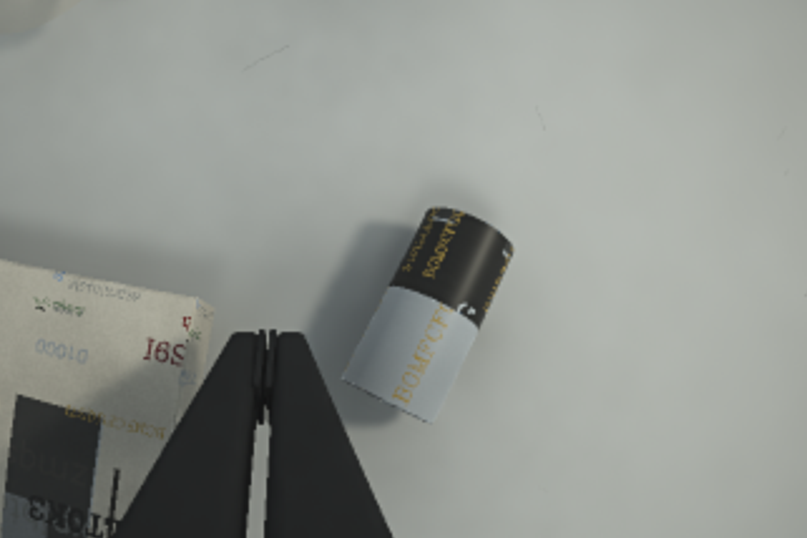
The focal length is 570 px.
Operator: how far sideways is the battery from the tool tip
Roughly is fine. Use a full sentence.
Robot: With respect to the gripper tips, the lateral displacement of the battery is 4 cm to the right.
Operator: how far sideways is the spot at pixel (149, 28) from the tool tip
Roughly is fine. Use a full sentence.
Robot: With respect to the gripper tips, the lateral displacement of the spot at pixel (149, 28) is 4 cm to the left.
Operator: how far sideways is the spot at pixel (413, 76) from the tool tip
Roughly is fine. Use a full sentence.
Robot: With respect to the gripper tips, the lateral displacement of the spot at pixel (413, 76) is 4 cm to the right.
Operator: how far sideways is the spot at pixel (360, 237) from the tool tip
Roughly is fine. Use a full sentence.
Robot: With respect to the gripper tips, the lateral displacement of the spot at pixel (360, 237) is 2 cm to the right.
Operator: Tool tip moves 20 cm along its heading. Still short of the spot at pixel (149, 28) afterwards? Answer yes or no.
Robot: No
Operator: Which way, up or down in its own camera frame, should the end effector shift to point directly at the spot at pixel (149, 28)? Use a full sentence.
Robot: Going by the hand-eye camera, the hand must shift toward the spot at pixel (149, 28) up.
Operator: How far does the hand have to reach forward to get level with the spot at pixel (413, 76)? Roughly is fine. Use a full sentence.
Robot: Along the tool axis, the spot at pixel (413, 76) sits beyond the tool tip by 8 cm.
